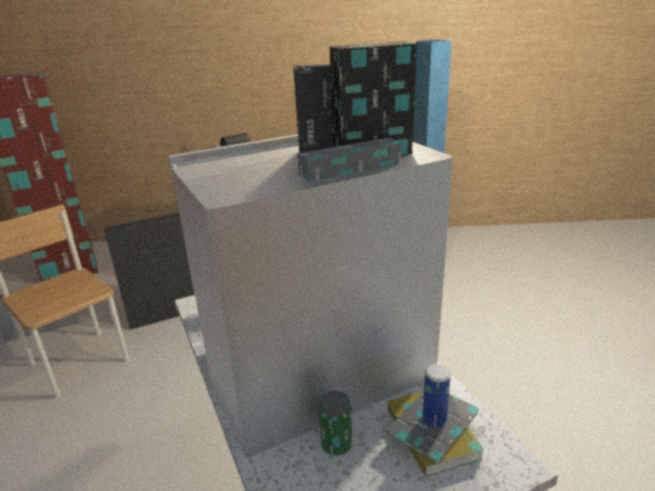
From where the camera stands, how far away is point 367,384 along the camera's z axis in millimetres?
1151

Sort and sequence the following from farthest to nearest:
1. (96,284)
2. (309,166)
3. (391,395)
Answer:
(96,284) > (391,395) > (309,166)

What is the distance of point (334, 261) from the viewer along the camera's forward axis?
969mm

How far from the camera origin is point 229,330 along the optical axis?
0.921 metres

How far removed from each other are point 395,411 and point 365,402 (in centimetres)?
7.9

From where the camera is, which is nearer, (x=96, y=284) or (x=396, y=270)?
(x=396, y=270)

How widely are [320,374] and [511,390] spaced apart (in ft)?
5.874

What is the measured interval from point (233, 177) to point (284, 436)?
1.854 feet

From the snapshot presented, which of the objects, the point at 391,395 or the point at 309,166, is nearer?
the point at 309,166

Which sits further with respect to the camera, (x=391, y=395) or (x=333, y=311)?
(x=391, y=395)

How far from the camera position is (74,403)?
2.563 metres

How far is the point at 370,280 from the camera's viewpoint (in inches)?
40.66

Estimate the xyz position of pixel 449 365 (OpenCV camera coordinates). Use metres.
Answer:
(0.659, 0.648, 2.708)

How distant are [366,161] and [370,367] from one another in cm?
47.3

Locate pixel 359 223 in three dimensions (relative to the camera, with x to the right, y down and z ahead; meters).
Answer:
(0.062, -0.042, 0.962)

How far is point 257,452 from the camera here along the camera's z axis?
1.069 meters

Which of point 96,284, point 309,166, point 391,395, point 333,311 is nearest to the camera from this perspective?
point 309,166

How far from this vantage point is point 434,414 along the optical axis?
1048 millimetres

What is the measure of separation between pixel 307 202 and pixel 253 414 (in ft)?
1.499

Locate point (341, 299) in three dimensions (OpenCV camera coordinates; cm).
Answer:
(2.8, 10.8, 101.4)

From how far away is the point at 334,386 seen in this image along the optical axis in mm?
1101

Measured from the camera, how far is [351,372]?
3.645 feet

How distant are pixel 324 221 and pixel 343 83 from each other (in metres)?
0.263
